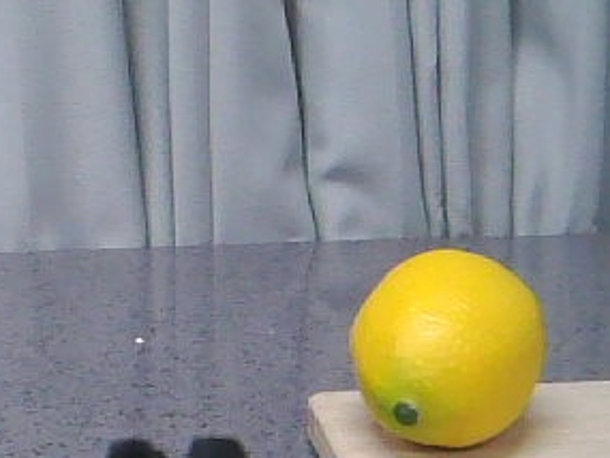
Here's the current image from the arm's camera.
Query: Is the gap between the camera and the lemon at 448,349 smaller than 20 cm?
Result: no
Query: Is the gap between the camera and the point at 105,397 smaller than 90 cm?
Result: yes
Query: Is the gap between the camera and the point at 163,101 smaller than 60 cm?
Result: no
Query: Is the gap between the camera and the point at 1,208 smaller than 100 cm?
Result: yes
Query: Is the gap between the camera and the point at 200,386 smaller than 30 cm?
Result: no
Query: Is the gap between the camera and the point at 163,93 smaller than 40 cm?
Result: no
